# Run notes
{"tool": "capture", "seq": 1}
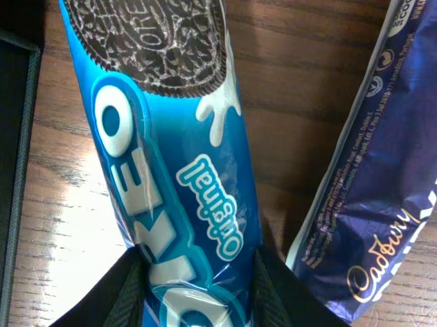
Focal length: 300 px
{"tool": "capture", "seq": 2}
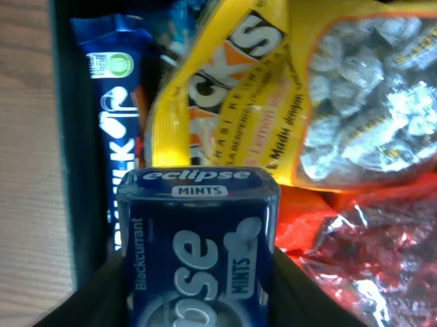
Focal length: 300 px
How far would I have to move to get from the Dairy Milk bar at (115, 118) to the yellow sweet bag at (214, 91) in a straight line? Roughly 4.2 cm
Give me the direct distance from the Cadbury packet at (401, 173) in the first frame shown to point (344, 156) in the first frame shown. Roughly 1.7 cm
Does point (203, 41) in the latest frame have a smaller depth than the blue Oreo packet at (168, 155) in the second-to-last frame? No
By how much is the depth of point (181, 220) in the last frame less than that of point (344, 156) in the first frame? 3.7 cm
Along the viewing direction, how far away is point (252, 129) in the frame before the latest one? Roughly 11.2 cm
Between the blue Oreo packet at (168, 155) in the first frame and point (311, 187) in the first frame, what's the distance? Roughly 6.9 cm
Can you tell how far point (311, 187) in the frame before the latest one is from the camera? Roughly 12.0 cm
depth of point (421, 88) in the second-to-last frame Roughly 9.2 cm
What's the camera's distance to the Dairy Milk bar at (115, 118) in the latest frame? Roughly 11.8 cm
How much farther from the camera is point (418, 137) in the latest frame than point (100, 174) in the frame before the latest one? 2.5 cm
